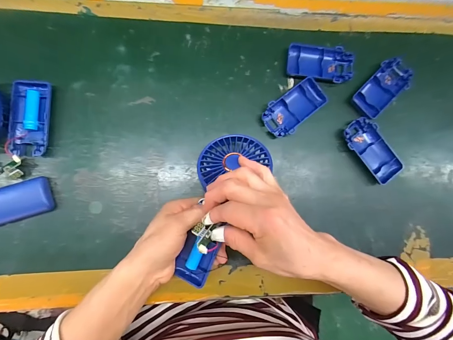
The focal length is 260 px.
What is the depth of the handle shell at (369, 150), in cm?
36.0
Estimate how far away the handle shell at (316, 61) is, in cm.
36.5
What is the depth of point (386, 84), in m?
0.36
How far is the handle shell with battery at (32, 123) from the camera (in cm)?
32.5
